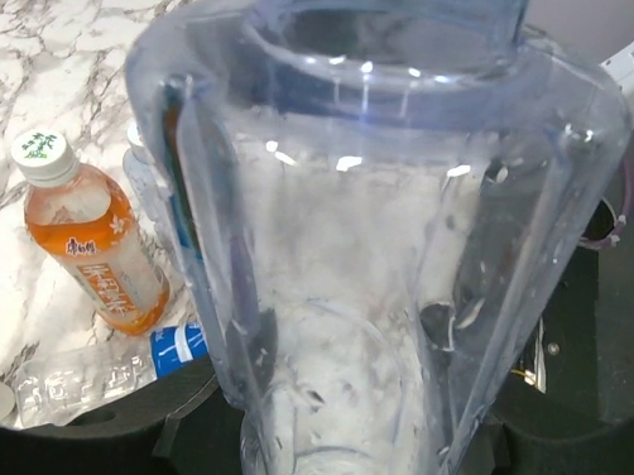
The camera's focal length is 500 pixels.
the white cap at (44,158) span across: 1.1 inches
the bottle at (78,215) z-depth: 12.5 inches
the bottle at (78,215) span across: 2.4 inches
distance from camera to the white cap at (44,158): 11.1 inches
